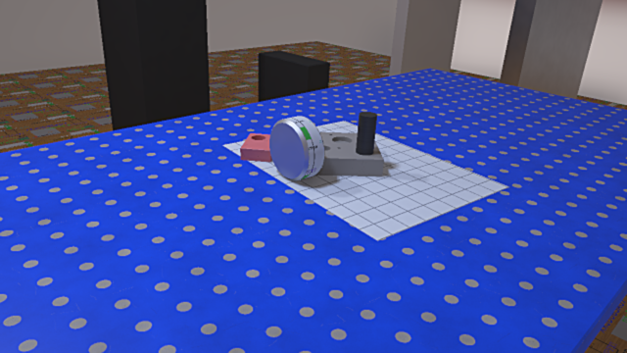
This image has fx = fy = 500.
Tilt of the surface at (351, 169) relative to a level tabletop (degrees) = 90
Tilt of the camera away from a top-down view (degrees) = 66
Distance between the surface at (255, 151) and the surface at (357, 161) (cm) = 15.3
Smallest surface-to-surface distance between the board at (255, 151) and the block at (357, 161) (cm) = 5.2
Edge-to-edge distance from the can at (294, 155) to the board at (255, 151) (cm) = 2.4
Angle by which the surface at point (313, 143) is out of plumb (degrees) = 27
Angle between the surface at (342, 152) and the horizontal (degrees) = 0
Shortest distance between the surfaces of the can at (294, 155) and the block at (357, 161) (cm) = 0.8
